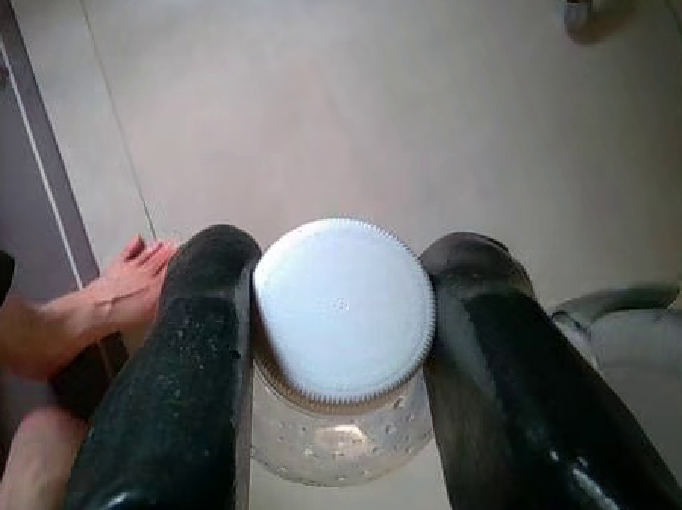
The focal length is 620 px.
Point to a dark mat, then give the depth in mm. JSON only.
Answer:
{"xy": [0, 90], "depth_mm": 739}

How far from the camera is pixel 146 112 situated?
69.6 centimetres

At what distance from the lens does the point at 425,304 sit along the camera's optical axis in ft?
0.28

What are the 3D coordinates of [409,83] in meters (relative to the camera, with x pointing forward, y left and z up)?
(0.647, -0.071, 0.179)

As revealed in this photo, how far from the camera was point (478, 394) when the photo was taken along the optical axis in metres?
0.07

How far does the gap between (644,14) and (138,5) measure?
54.3cm

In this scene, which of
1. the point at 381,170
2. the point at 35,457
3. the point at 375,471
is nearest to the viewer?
the point at 375,471

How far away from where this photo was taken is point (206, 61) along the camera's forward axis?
0.68m

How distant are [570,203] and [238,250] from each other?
23.14 inches

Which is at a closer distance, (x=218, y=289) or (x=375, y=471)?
(x=218, y=289)

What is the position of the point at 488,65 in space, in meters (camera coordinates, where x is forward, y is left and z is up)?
(0.635, -0.149, 0.193)

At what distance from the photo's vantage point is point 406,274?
8.7cm

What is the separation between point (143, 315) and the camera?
0.63 metres

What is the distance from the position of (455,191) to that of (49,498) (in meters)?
0.47

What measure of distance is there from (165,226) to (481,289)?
2.142 ft

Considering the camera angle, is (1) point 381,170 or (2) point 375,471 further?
(1) point 381,170

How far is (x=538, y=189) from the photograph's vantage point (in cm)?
62.8

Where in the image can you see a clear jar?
(341, 445)

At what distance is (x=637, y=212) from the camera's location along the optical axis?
0.62 m
